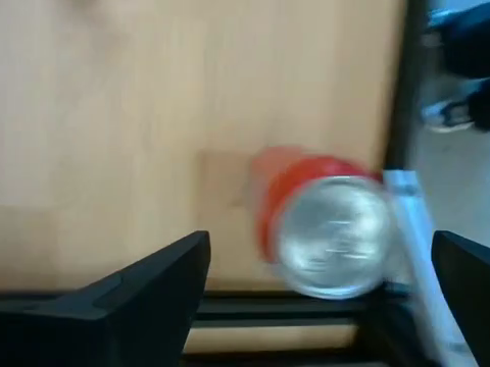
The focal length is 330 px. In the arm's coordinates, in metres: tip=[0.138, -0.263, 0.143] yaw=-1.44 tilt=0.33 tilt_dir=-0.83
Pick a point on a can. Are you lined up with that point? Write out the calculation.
Can: at (322, 207)
Spot straight below the gripper: (287, 217)
Gap right in the picture ≈ 0.016 m
Gap up in the picture ≈ 0.004 m
Picture right, in the arm's axes = (cos(yaw), sin(yaw)) = (cos(-1.44), sin(-1.44)) = (0.130, -0.991)
Picture up, in the arm's axes = (-sin(yaw), cos(yaw)) = (0.991, 0.130)
Move = gap right · picture right + gap up · picture up = 0.016 · (0.130, -0.991) + 0.004 · (0.991, 0.130) = (0.006, -0.015) m
Goal = tip + move = (0.138, -0.263) + (0.006, -0.015) = (0.144, -0.278) m
Length of the move = √(0.006² + (-0.015)²) = 0.016 m
Lined up (within 0.02 m)? 0.016 < 0.02, so yes
